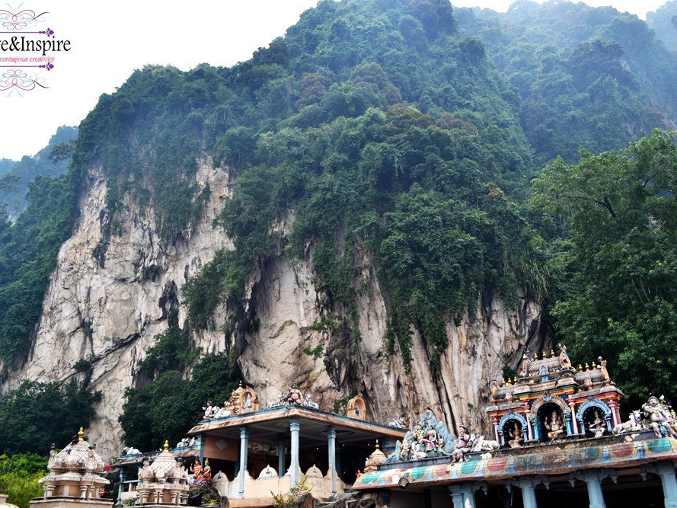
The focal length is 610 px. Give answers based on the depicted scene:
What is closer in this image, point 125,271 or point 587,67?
point 125,271

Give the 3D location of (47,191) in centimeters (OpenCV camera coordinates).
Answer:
(-2023, -434, 4199)

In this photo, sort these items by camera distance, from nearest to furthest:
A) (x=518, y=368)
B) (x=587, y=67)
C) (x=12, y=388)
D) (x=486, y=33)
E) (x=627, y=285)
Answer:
(x=627, y=285) → (x=518, y=368) → (x=12, y=388) → (x=587, y=67) → (x=486, y=33)

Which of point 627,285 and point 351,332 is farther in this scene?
point 351,332

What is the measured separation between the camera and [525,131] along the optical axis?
3949 centimetres

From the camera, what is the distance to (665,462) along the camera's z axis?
42.9 ft

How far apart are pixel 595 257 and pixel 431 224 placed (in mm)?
6682

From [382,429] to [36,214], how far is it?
3150 centimetres

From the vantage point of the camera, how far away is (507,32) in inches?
2134

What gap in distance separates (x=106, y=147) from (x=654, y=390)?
33097mm

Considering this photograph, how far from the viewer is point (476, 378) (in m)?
23.7

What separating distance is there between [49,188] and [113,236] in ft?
32.1

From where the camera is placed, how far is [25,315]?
3425 centimetres

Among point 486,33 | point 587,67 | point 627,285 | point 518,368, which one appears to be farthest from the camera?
point 486,33

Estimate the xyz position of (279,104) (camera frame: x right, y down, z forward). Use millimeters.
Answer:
(-3539, -8894, 36070)

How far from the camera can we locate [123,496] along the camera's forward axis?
2204cm

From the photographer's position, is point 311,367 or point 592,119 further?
point 592,119

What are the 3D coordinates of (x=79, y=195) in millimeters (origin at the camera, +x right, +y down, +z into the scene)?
(-16604, -3760, 38730)

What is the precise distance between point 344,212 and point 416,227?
153 inches

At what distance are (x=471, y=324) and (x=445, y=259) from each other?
2.81 m

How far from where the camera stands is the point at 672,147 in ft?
75.1

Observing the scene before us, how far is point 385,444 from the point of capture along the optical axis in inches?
849

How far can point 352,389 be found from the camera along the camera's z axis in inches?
996
